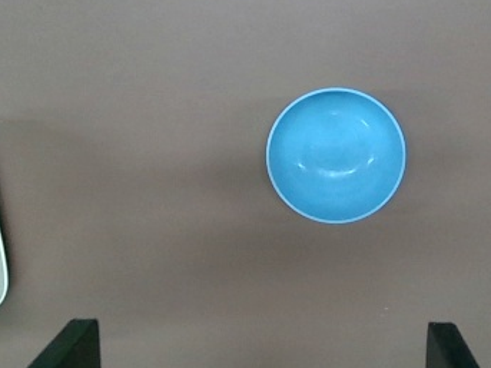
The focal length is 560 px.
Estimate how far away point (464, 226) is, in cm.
59.9
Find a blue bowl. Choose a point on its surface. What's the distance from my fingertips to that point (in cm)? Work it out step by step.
Where the fingertips would meet: at (265, 334), depth ≈ 16.4 cm
Blue bowl: at (335, 155), depth ≈ 57.2 cm
Forward = object depth - fingertip depth = 57.2 - 16.4 = 40.8 cm
Right of the fingertips ≈ 4.6 cm
Down from the fingertips ≈ -3.1 cm
Distance = √(forward² + right² + down²) = √(40.8² + 4.6² + (-3.1)²) = 41.2 cm
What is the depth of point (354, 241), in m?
0.603
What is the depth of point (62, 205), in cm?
59.9
